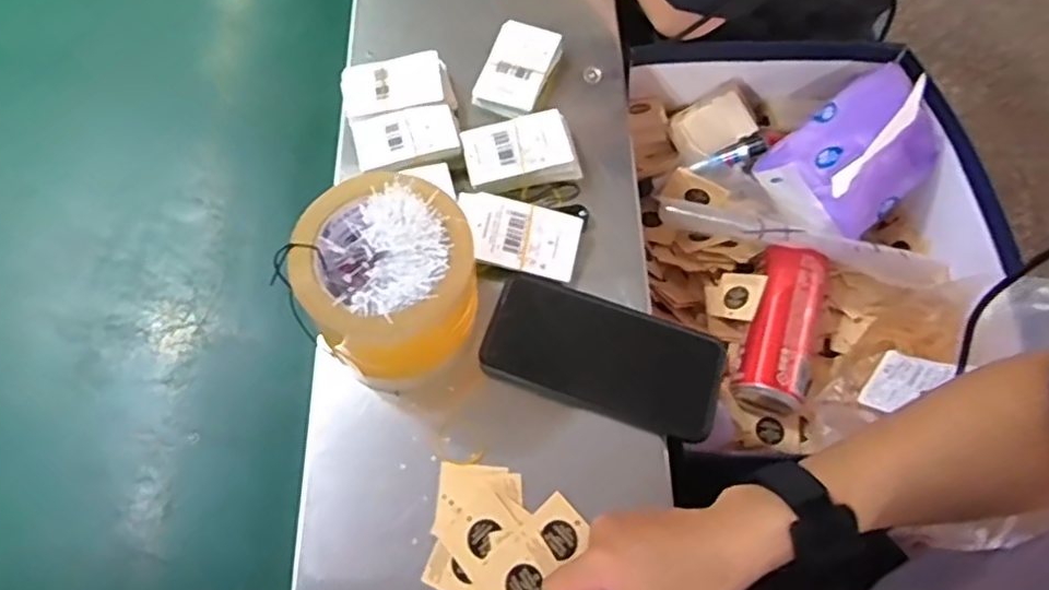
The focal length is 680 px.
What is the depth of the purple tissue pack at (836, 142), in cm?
59.3
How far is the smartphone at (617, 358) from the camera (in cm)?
46.4
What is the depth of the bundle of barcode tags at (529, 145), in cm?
52.5
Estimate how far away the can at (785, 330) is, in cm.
58.0
